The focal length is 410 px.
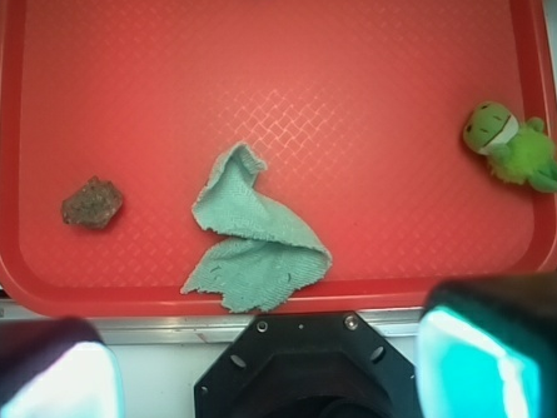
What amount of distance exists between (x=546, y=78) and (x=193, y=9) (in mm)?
265

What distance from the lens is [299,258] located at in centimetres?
28.3

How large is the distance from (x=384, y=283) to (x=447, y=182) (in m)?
0.087

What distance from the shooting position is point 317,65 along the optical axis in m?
0.302

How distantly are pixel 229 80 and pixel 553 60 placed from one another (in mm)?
252

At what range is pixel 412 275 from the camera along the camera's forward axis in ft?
0.973

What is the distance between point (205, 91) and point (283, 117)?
0.060 m

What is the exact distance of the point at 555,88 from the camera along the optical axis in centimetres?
28.9

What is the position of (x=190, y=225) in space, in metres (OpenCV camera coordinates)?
(-0.062, 0.012, 0.293)

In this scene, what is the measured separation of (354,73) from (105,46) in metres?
0.187

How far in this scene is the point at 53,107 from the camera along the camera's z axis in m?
0.294

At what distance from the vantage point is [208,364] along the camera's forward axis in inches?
11.34

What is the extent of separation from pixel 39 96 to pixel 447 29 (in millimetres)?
311

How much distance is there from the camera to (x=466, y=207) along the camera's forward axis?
0.300 m

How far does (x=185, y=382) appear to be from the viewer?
0.288 metres

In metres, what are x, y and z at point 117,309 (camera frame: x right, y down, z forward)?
(-0.110, 0.069, 0.280)

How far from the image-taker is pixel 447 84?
304mm

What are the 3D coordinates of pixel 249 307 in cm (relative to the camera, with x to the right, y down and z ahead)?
(-2.0, 6.7, 28.3)
